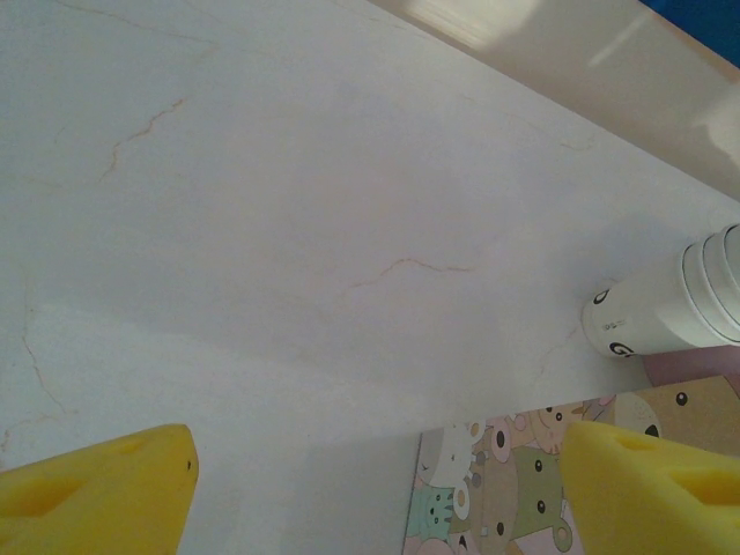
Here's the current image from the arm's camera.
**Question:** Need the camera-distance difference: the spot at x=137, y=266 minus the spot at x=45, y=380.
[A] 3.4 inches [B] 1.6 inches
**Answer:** B

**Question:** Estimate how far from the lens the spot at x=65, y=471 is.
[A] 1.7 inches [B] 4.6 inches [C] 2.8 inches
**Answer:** C

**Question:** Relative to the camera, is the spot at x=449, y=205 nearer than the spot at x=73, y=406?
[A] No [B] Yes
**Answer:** A

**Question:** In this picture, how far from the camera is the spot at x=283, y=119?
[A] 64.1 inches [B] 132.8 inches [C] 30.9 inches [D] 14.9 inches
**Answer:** D

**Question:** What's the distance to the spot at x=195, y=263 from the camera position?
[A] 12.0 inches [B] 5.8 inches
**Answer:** A

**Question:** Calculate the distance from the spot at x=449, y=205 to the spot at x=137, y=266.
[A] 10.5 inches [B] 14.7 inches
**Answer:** A

